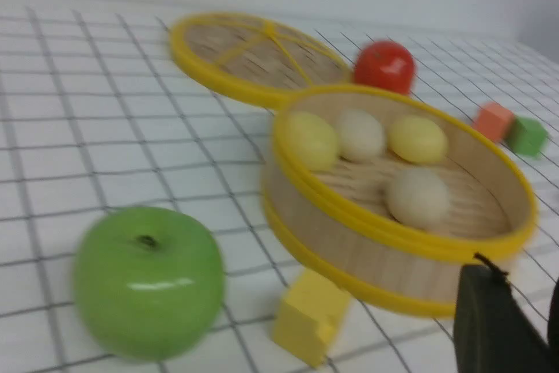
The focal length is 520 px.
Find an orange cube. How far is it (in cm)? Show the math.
Pixel: (495, 117)
Endpoints: (478, 114), (508, 129)
Size in pixels = sqrt((508 - 478)^2 + (129 - 114)^2) = 34 px
Actual size ≈ 4.0 cm
Distance from the camera = focal length * actual size / size in pixels = 520 * 4.0 / 34 = 61.2 cm
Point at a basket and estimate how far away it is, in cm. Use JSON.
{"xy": [392, 262], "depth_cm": 34.0}
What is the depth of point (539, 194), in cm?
56.2
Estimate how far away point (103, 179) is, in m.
0.389
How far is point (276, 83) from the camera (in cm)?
56.1
